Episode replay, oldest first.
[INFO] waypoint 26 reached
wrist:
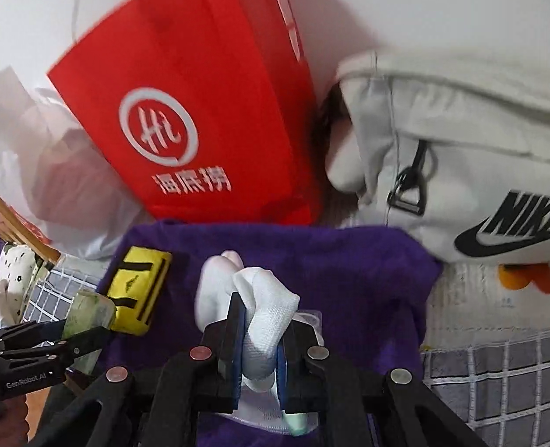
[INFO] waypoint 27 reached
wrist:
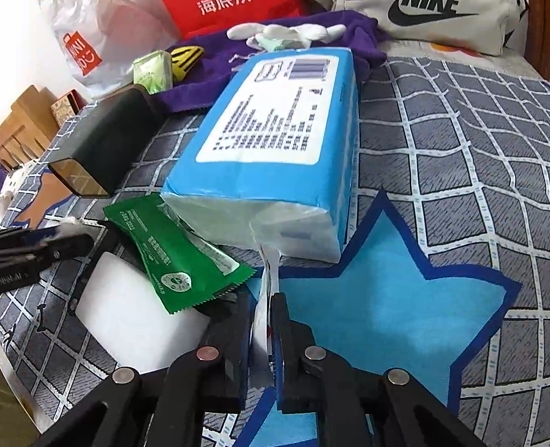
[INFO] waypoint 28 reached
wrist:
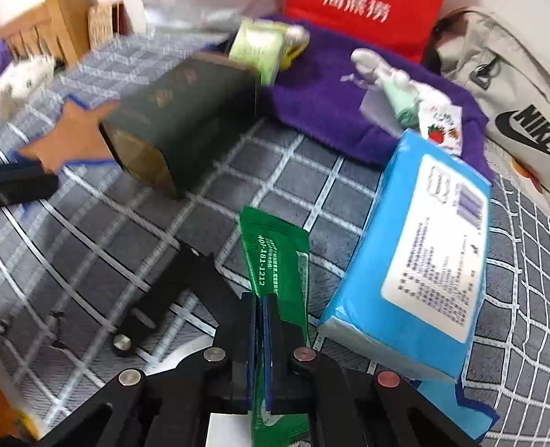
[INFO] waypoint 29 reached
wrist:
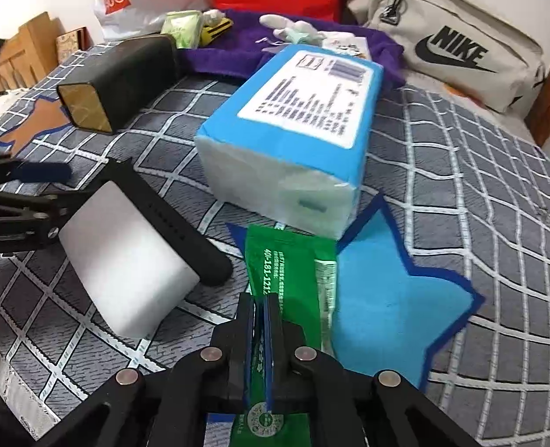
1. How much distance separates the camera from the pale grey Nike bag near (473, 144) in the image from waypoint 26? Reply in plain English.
The estimated depth of the pale grey Nike bag near (473, 144) in the image from waypoint 26 from the camera is 14.6 cm.
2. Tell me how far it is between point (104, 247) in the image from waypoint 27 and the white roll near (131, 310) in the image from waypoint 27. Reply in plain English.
The distance separating point (104, 247) in the image from waypoint 27 and the white roll near (131, 310) in the image from waypoint 27 is roughly 10.6 cm.
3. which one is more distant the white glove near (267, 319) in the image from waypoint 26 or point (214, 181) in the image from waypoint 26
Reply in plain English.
Between the white glove near (267, 319) in the image from waypoint 26 and point (214, 181) in the image from waypoint 26, the greater distance from the camera belongs to point (214, 181) in the image from waypoint 26.
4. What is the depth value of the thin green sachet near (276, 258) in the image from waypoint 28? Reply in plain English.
The estimated depth of the thin green sachet near (276, 258) in the image from waypoint 28 from the camera is 13.6 cm.
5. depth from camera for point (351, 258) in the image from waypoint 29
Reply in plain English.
The camera sees point (351, 258) in the image from waypoint 29 at a depth of 15.4 cm.
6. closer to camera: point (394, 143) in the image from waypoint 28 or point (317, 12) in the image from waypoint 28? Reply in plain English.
Between point (394, 143) in the image from waypoint 28 and point (317, 12) in the image from waypoint 28, the lens is nearest to point (394, 143) in the image from waypoint 28.
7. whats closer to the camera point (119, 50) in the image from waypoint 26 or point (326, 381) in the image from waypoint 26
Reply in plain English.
Between point (119, 50) in the image from waypoint 26 and point (326, 381) in the image from waypoint 26, the one closer to the camera is point (326, 381) in the image from waypoint 26.
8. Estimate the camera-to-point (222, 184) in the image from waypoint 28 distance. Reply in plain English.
The distance from the camera to point (222, 184) in the image from waypoint 28 is 21.2 cm.
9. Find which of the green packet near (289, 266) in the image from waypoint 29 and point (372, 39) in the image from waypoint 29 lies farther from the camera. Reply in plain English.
Of the green packet near (289, 266) in the image from waypoint 29 and point (372, 39) in the image from waypoint 29, the one sitting further away is point (372, 39) in the image from waypoint 29.
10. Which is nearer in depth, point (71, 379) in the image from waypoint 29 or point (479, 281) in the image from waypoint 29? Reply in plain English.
In the depth comparison of point (71, 379) in the image from waypoint 29 and point (479, 281) in the image from waypoint 29, the closer one is point (71, 379) in the image from waypoint 29.
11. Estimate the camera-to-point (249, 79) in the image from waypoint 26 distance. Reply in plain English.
The z-distance from the camera to point (249, 79) in the image from waypoint 26 is 16.6 cm.
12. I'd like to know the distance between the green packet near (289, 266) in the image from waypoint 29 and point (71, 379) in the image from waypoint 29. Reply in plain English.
The straight-line distance between the green packet near (289, 266) in the image from waypoint 29 and point (71, 379) in the image from waypoint 29 is 14.5 cm.
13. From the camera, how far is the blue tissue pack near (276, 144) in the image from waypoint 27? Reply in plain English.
Measured from the camera, the blue tissue pack near (276, 144) in the image from waypoint 27 is 12.4 cm away.
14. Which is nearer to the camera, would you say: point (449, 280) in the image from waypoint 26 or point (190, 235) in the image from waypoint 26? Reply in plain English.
Of point (449, 280) in the image from waypoint 26 and point (190, 235) in the image from waypoint 26, the lower depth value goes to point (449, 280) in the image from waypoint 26.
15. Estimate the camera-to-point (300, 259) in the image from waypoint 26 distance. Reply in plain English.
The range from the camera to point (300, 259) in the image from waypoint 26 is 25.6 cm.
